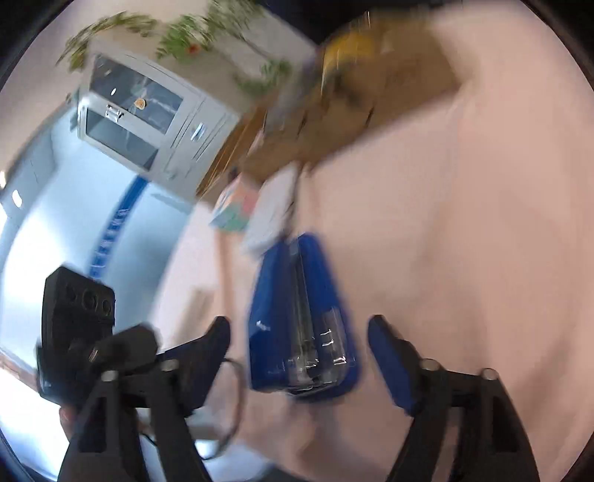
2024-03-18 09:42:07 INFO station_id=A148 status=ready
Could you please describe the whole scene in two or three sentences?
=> A wide-angle, tilted view shows a table with a pale covering, with a gripper's two jaws reaching in from the bottom. Between the jaws is an object with shiny parts, and beyond it are some small boxes and a larger brown cardboard box. In the background there is a pale cabinet with glass doors and some green leaves above it.
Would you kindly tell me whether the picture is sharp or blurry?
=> The picture is rather blurry, especially towards the top and right.
Judge whether the point @ (303,319) lies more than 11 centimeters away from the camera. (Y/N)
=> Y
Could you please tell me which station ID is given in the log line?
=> A148
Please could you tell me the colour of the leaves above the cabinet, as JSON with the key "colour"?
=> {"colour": "green"}
Give me the range from the camera to the point at (406,355). [centimeters] Roughly is fine. Reply in plain English.
=> The range from the camera to the point at (406,355) is 7 centimeters.
